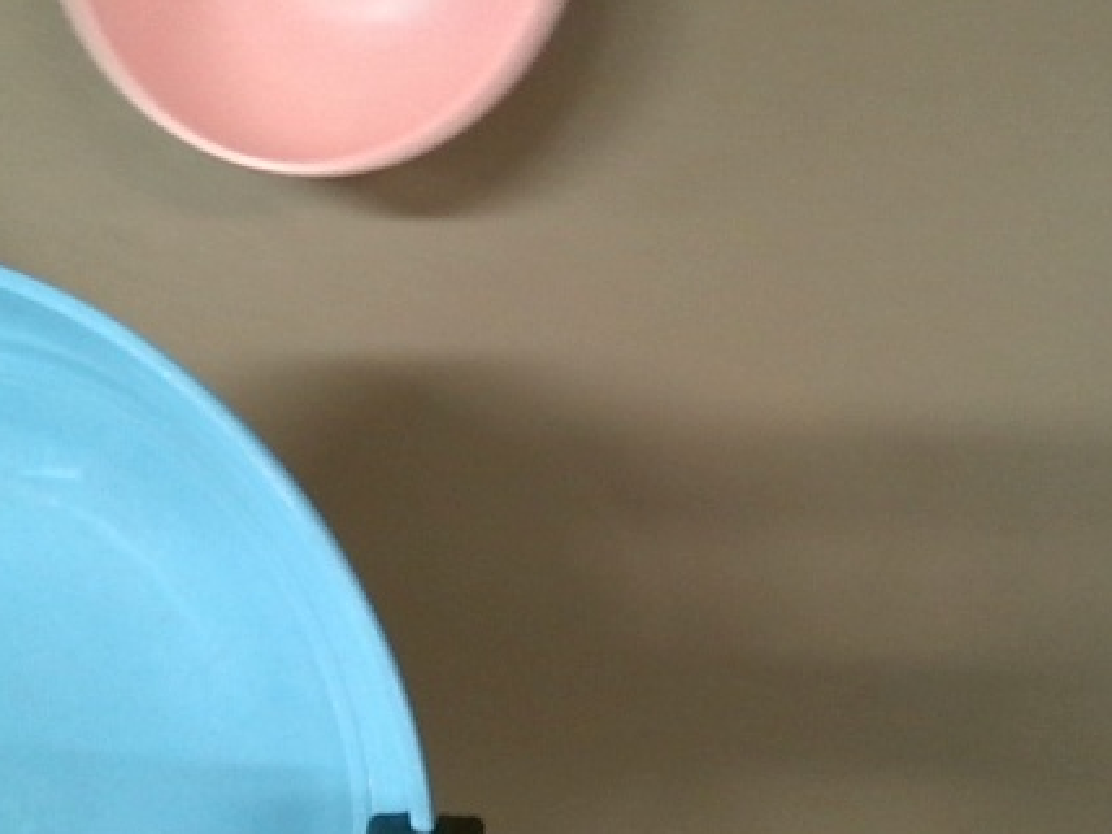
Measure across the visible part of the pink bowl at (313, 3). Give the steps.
True span ≈ 12.3 cm
Opposite edges: (76, 31), (549, 31)
Apparent span = 549 − 76 = 473 px
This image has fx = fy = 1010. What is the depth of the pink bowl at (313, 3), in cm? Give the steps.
Depth = focal length × true span / apparent span = 1010 × 12.3 / 473 = 26.3 cm
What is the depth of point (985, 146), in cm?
28.7
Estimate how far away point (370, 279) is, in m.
0.317
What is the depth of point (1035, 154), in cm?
28.6
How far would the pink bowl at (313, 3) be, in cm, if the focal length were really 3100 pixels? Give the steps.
Depth = focal length × true span / apparent span = 3100 × 12.3 / 473 = 80.6 cm
